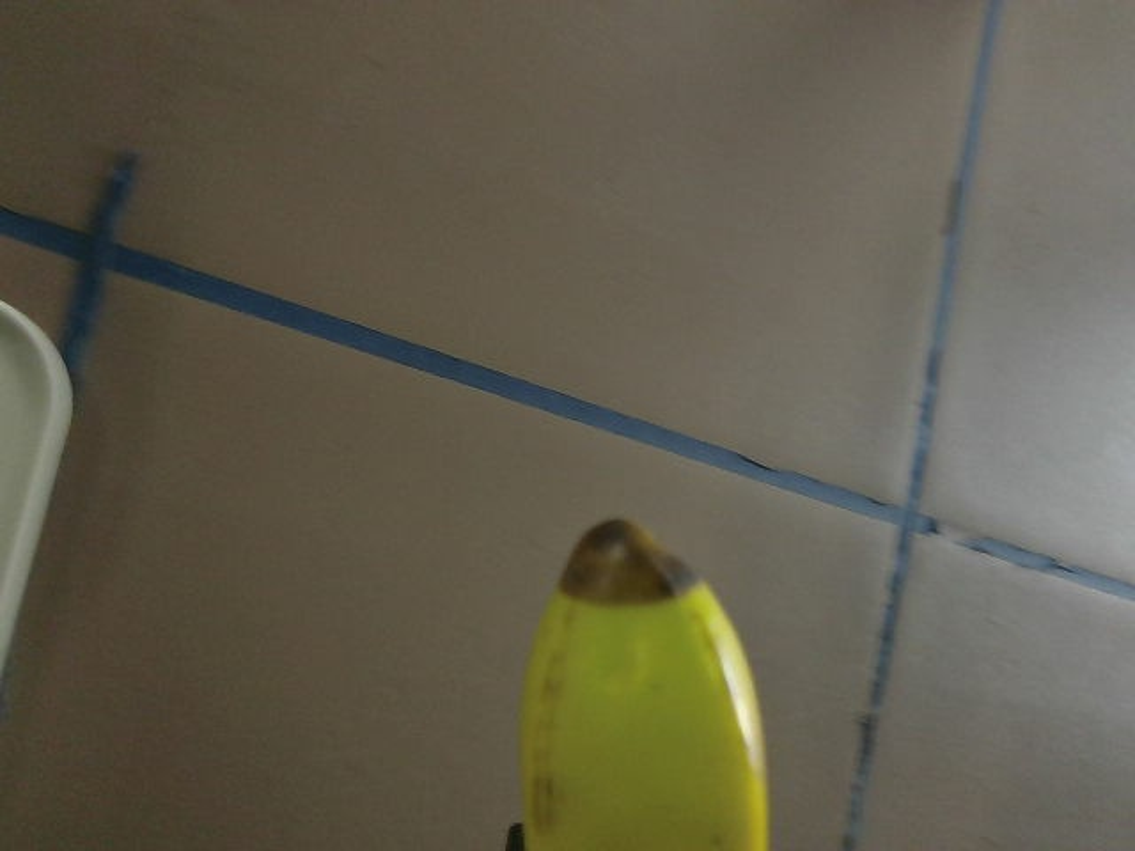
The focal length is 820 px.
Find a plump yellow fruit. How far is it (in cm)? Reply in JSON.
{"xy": [641, 717], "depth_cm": 12.1}
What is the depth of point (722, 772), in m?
0.121
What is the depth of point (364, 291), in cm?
33.8
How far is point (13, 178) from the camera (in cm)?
28.9
